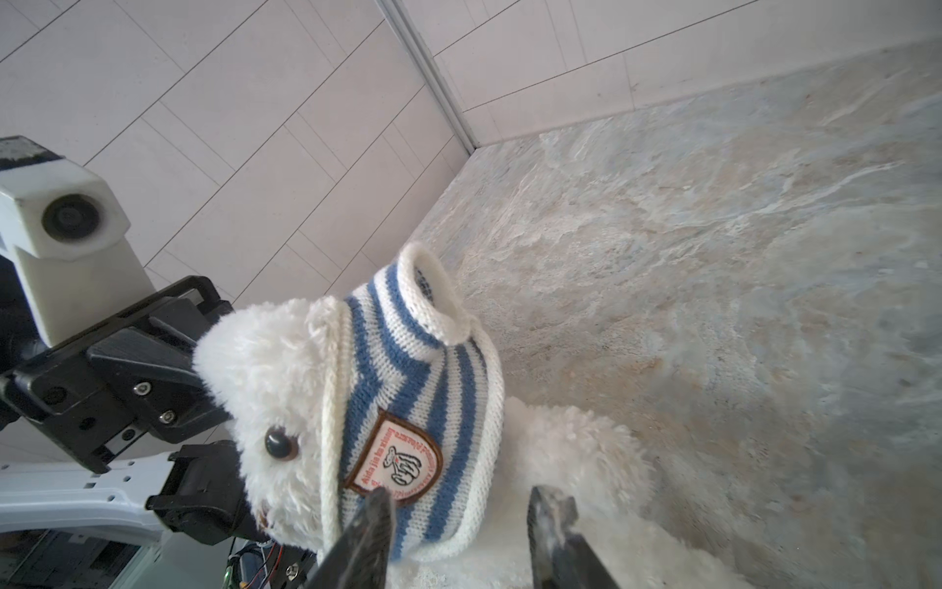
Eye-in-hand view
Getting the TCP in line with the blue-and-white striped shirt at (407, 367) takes 0.015 m to the left and 0.018 m up.
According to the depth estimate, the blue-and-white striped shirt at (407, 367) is 0.120 m from the camera.
